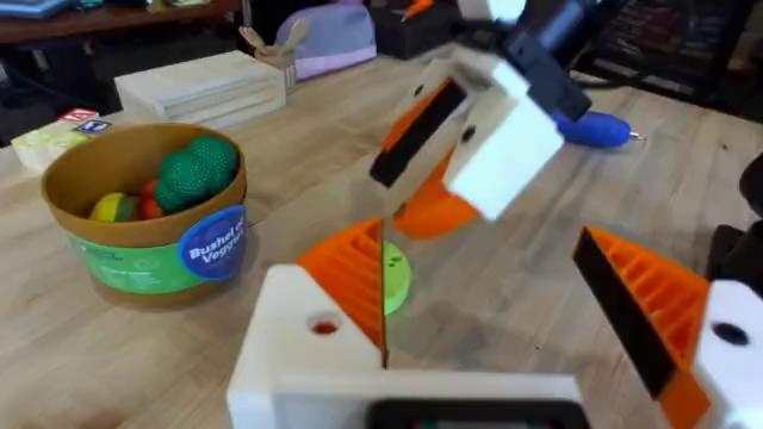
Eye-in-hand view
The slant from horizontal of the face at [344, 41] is 73°.
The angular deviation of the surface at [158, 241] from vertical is 4°.
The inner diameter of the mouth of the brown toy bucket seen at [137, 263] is 13.3 cm.
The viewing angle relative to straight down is 52°.
